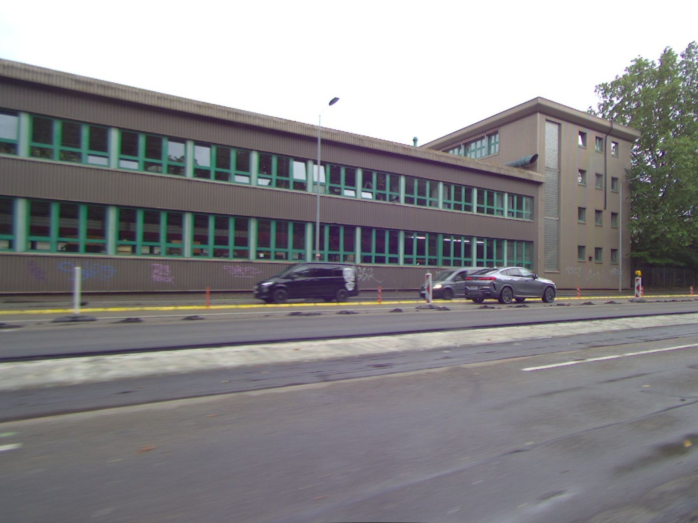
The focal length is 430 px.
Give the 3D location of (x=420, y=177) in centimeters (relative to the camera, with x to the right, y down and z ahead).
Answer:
(546, -609, 3216)

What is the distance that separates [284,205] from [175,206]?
6.17 metres

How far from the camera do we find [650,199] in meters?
42.0

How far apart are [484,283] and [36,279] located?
2098cm

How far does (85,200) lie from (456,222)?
2450 cm

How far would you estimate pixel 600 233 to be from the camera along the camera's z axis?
4265cm

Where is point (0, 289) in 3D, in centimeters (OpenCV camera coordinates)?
(-1577, 124, 2071)

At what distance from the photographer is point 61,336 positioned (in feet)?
24.6

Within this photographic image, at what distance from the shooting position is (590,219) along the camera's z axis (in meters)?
41.9

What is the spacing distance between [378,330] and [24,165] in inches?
811

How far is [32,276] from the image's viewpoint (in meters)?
21.5

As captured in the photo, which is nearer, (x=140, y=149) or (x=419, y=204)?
(x=140, y=149)

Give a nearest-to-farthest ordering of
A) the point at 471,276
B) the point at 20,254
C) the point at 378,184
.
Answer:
the point at 471,276 < the point at 20,254 < the point at 378,184

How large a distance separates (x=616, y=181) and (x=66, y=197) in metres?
48.0

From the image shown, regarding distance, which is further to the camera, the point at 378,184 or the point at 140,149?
the point at 378,184

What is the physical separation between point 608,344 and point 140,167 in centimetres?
2321

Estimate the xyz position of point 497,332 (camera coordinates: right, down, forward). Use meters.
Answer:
(3.54, 1.62, 9.98)

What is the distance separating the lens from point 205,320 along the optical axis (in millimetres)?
9562

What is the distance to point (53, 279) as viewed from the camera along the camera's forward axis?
71.6 ft

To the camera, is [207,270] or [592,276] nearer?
[207,270]

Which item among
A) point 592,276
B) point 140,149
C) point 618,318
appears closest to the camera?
point 618,318

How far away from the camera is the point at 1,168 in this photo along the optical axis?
2102cm

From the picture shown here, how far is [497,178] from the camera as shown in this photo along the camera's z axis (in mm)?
35875
